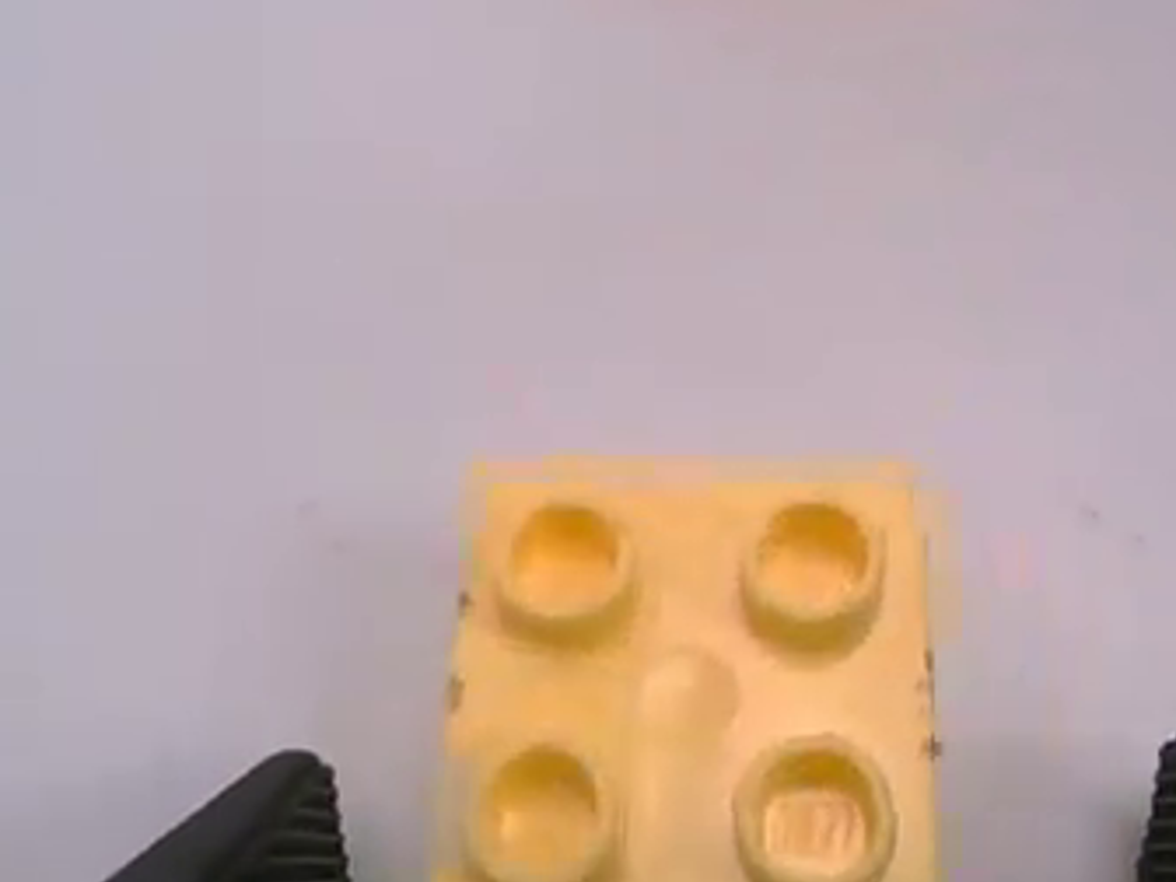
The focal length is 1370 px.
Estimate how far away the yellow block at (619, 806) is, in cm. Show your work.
True size ≈ 3.0 cm
Edges: (442, 806), (932, 806)
Apparent size = 932 - 442 = 490 px
Depth = focal length * true size / apparent size = 1370 * 3.0 / 490 = 8.4 cm
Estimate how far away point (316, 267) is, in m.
0.129
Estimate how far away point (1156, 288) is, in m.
0.124
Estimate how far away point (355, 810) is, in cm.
10.3
